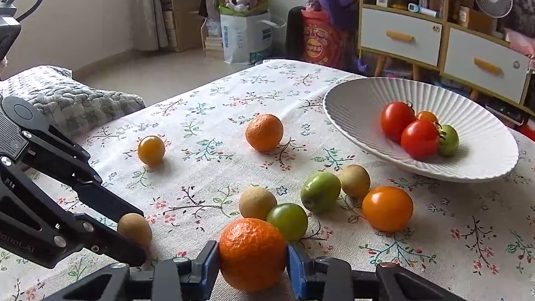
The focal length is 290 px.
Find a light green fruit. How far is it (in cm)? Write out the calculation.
Pixel: (321, 189)
Opposite edges: (311, 210), (330, 172)
Apparent size = √((330 - 311)² + (210 - 172)²) = 42 px
Real size ≈ 3.1 cm
Distance = focal length · real size / apparent size = 290 · 3.1 / 42 = 21.4 cm
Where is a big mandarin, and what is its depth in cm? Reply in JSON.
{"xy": [251, 246], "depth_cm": 13.4}
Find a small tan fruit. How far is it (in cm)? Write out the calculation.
Pixel: (353, 177)
Opposite edges: (350, 164), (360, 198)
Apparent size = √((360 - 350)² + (198 - 164)²) = 35 px
Real size ≈ 2.7 cm
Distance = focal length · real size / apparent size = 290 · 2.7 / 35 = 22.4 cm
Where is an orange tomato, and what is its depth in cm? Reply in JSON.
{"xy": [387, 208], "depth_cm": 17.5}
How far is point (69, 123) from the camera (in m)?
0.330
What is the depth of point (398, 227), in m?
0.175
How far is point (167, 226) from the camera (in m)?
0.206
